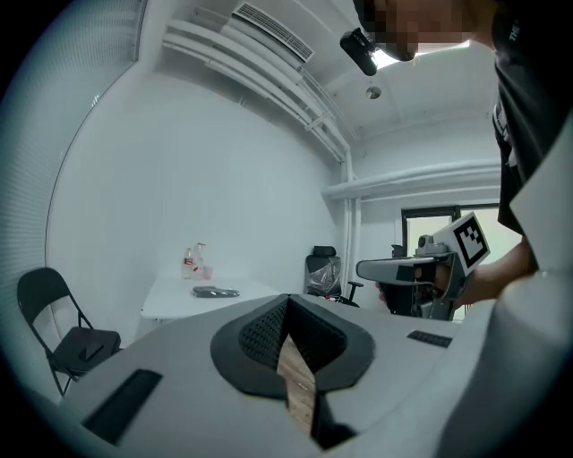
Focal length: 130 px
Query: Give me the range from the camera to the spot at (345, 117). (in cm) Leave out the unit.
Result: 182.9
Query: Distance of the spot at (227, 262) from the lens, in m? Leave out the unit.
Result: 1.156
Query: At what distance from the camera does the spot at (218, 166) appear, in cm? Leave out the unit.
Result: 109.2
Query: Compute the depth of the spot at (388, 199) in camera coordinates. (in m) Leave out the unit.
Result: 1.866
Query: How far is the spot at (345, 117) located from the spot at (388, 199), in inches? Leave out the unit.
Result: 62.0
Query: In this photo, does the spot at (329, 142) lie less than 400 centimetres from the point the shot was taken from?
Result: Yes.
